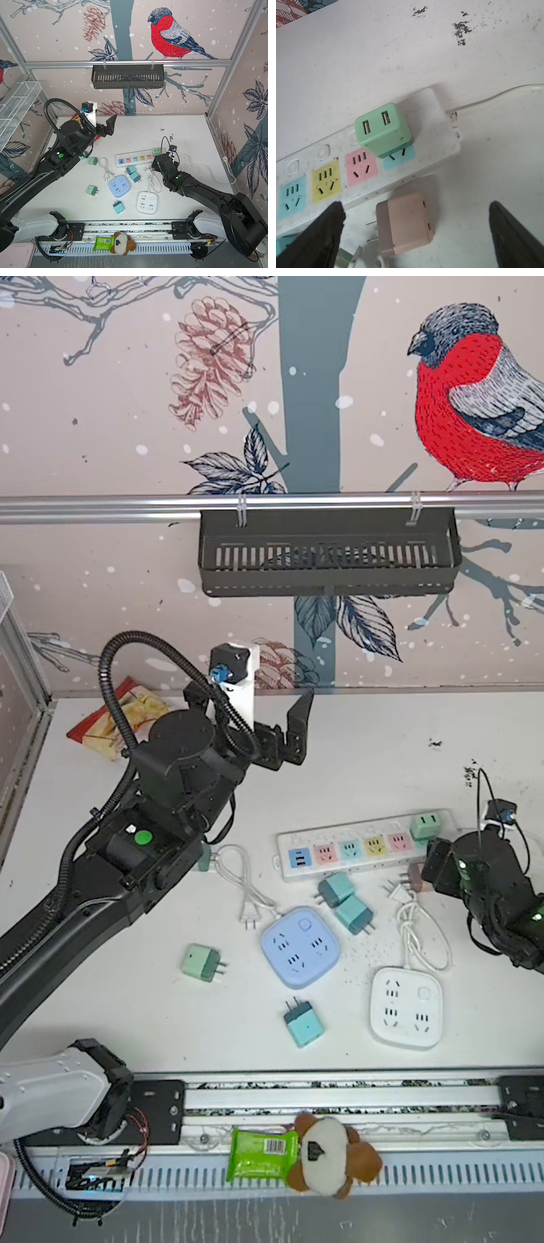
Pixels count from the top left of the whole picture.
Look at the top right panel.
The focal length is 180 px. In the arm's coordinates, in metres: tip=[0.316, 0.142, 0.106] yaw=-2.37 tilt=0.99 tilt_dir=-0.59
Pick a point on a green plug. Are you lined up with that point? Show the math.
Green plug: at (383, 129)
Where the gripper would land if it went straight down: (442, 209)
Gap right in the picture: about -0.031 m
Gap up in the picture: about 0.054 m
Picture right, in the arm's axes = (cos(yaw), sin(yaw)) = (cos(-2.37), sin(-2.37)) = (-0.717, -0.697)
Picture up, in the arm's axes = (-sin(yaw), cos(yaw)) = (0.697, -0.717)
Move = gap right * picture right + gap up * picture up = -0.031 * (-0.717, -0.697) + 0.054 * (0.697, -0.717) = (0.060, -0.017) m
Target = tip + move = (0.316, 0.142) + (0.060, -0.017) = (0.376, 0.125) m
Length of the move = sqrt(0.060^2 + (-0.017)^2) = 0.062 m
Lined up (within 0.02 m)? 0.062 >= 0.02, so no
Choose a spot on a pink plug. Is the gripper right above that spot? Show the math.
Pink plug: at (404, 222)
Where the gripper would land if it went straight down: (442, 209)
Gap right in the picture: about -0.031 m
Gap up in the picture: about -0.009 m
Picture right, in the arm's axes = (cos(yaw), sin(yaw)) = (cos(-2.37), sin(-2.37)) = (-0.717, -0.697)
Picture up, in the arm's axes = (-sin(yaw), cos(yaw)) = (0.697, -0.717)
Move = gap right * picture right + gap up * picture up = -0.031 * (-0.717, -0.697) + (-0.009) * (0.697, -0.717) = (0.016, 0.028) m
Target = tip + move = (0.316, 0.142) + (0.016, 0.028) = (0.332, 0.170) m
Length of the move = sqrt(0.016^2 + 0.028^2) = 0.032 m
Lined up (within 0.02 m)? 0.032 >= 0.02, so no
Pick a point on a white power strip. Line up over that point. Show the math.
White power strip: at (426, 107)
Where the gripper would land if it went straight down: (442, 209)
Gap right in the picture: about -0.005 m
Gap up in the picture: about 0.093 m
Picture right, in the arm's axes = (cos(yaw), sin(yaw)) = (cos(-2.37), sin(-2.37)) = (-0.717, -0.697)
Picture up, in the arm's axes = (-sin(yaw), cos(yaw)) = (0.697, -0.717)
Move = gap right * picture right + gap up * picture up = -0.005 * (-0.717, -0.697) + 0.093 * (0.697, -0.717) = (0.068, -0.063) m
Target = tip + move = (0.316, 0.142) + (0.068, -0.063) = (0.384, 0.079) m
Length of the move = sqrt(0.068^2 + (-0.063)^2) = 0.093 m
Lined up already (within 0.02 m)? 0.093 >= 0.02, so no
